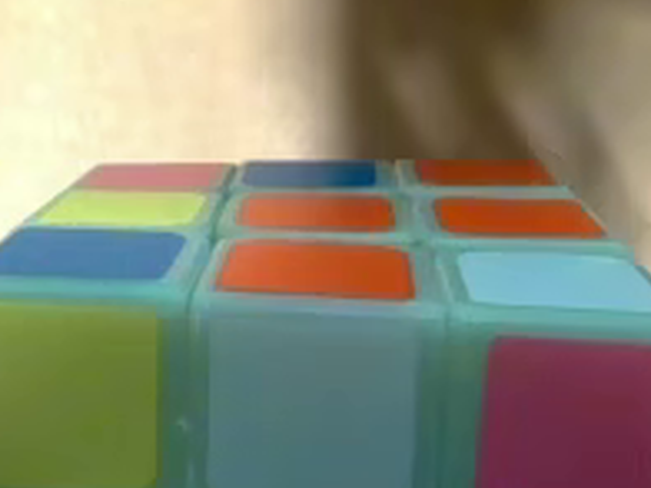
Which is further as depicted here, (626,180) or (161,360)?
(626,180)

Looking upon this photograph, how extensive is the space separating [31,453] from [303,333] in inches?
0.87

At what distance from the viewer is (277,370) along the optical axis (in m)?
0.078

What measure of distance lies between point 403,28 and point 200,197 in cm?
11.4

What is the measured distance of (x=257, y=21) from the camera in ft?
0.694

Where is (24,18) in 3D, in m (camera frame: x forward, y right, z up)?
(0.210, -0.060, 0.045)

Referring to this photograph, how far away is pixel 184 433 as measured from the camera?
0.079m

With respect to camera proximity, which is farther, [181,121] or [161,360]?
[181,121]

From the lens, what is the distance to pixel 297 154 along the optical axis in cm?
21.6

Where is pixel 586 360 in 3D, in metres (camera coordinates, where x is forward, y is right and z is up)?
(0.077, 0.018, -0.008)

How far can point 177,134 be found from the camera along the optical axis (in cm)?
21.4

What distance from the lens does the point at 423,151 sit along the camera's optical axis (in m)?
0.217

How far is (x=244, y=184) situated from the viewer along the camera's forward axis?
11.8cm

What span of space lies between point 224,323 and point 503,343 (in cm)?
2.0

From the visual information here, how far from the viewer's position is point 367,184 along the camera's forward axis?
120mm

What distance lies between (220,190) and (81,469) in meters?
0.041

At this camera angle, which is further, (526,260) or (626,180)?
(626,180)

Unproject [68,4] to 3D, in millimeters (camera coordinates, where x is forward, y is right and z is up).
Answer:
(210, -51, 48)

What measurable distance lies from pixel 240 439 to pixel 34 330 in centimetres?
1.7

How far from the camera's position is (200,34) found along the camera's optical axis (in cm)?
21.1
